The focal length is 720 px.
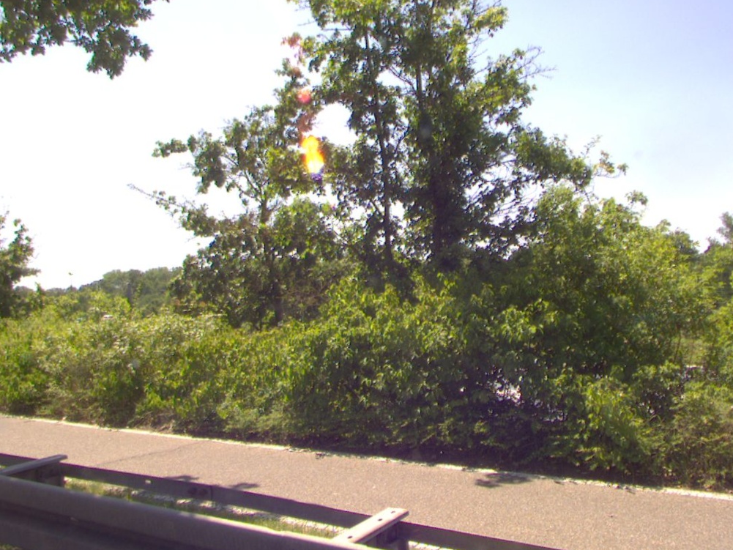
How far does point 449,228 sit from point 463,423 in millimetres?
2825

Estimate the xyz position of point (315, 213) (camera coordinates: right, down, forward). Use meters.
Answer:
(-0.70, -0.81, 9.93)

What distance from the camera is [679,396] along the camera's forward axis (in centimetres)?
611

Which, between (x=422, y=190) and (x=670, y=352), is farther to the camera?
(x=422, y=190)

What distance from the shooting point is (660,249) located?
25.0 feet

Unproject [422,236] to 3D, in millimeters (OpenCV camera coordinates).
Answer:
(759, -504, 9863)

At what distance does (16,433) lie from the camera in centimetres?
840

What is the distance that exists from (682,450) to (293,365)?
426cm

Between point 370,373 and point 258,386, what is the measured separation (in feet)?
4.68

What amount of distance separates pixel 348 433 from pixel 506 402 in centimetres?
153

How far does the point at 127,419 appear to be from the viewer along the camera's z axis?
8.75m

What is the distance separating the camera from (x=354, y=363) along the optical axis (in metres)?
7.10

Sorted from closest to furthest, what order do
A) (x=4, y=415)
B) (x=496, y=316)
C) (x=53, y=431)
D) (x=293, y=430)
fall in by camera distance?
(x=496, y=316)
(x=293, y=430)
(x=53, y=431)
(x=4, y=415)

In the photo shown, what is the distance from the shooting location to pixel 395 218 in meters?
9.94

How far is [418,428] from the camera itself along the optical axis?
21.5ft

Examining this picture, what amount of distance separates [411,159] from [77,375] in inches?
215

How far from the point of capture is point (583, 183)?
7729mm

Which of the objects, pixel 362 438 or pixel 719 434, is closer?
pixel 719 434

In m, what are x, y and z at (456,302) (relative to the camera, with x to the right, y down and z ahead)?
(0.87, 0.25, 6.96)

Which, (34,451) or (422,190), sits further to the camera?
(422,190)

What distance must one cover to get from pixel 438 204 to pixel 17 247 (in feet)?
45.6

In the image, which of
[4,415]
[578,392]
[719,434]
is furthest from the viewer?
[4,415]

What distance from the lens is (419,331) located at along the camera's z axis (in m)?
6.86
